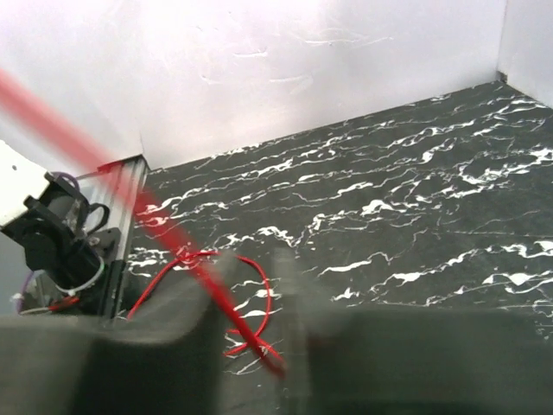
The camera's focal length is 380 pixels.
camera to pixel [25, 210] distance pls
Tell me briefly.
About 0.401 metres.
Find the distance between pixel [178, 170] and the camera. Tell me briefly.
Roughly 0.698 metres.
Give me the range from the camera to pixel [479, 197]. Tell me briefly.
Roughly 0.487 metres.
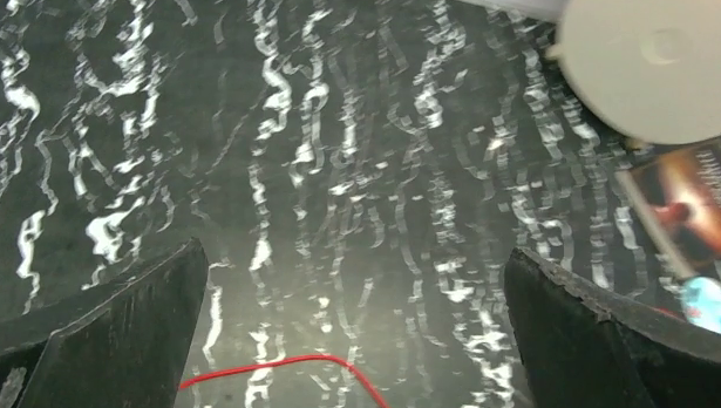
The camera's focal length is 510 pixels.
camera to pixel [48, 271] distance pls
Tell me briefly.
About 0.381 metres.
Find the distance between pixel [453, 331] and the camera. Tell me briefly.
Roughly 0.476 metres.
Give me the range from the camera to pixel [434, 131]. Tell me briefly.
Roughly 0.555 metres.
